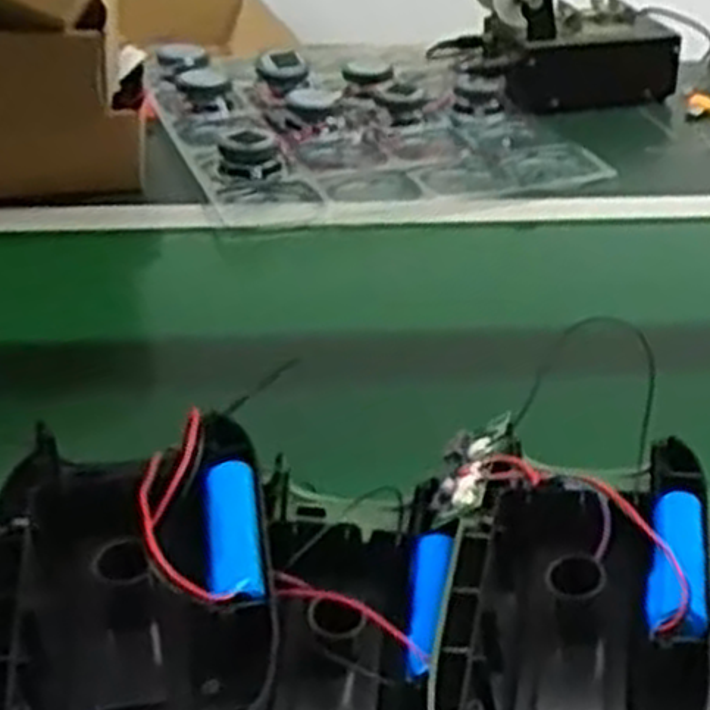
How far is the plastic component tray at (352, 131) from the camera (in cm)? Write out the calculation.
Edges: (170, 143), (607, 161)
Actual size ≈ 42.5 cm
Apparent size = √((607 - 170)² + (161 - 143)²) = 437 px
Focal length ≈ 1170 px
Depth = focal length · actual size / apparent size = 1170 · 42.5 / 437 = 113.8 cm
